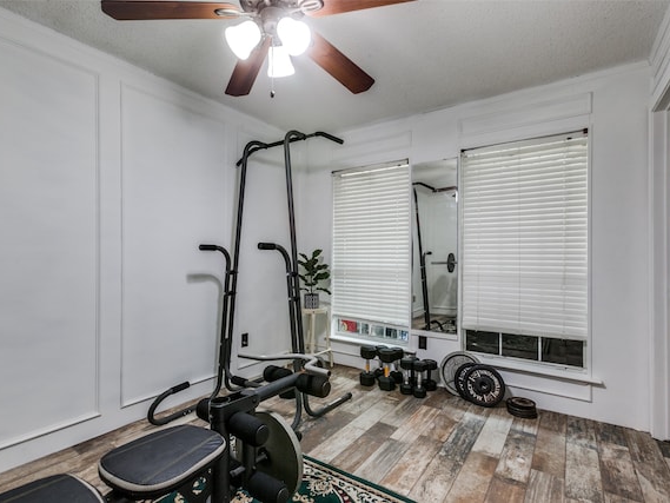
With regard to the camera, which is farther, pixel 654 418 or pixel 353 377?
pixel 353 377

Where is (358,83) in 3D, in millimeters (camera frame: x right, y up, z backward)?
(134, 979, -2051)

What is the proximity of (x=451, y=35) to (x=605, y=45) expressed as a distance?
1025mm

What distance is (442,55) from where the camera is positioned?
243cm

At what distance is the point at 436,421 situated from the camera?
8.54 feet

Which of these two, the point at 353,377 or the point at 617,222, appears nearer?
the point at 617,222

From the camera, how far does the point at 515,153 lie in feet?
9.77

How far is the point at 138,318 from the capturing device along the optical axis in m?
2.53

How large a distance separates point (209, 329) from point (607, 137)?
11.3 ft

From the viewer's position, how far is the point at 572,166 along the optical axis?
2758 mm

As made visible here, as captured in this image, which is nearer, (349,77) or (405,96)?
(349,77)

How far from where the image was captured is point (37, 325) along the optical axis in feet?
6.67

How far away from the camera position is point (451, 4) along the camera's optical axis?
1937 mm

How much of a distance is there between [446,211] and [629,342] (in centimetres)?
163

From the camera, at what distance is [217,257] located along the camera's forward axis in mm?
3101

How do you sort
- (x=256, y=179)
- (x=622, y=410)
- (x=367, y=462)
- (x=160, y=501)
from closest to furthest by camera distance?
(x=160, y=501)
(x=367, y=462)
(x=622, y=410)
(x=256, y=179)

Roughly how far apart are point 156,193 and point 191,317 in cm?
104

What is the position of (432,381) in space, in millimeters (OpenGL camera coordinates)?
(873, -1164, -3191)

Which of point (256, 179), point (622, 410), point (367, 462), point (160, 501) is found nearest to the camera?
point (160, 501)

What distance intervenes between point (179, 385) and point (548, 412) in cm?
284

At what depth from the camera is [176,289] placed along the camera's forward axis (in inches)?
109

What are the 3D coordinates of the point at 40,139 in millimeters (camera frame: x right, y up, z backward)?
(-1773, 673, -2057)

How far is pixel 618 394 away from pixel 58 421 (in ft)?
12.3
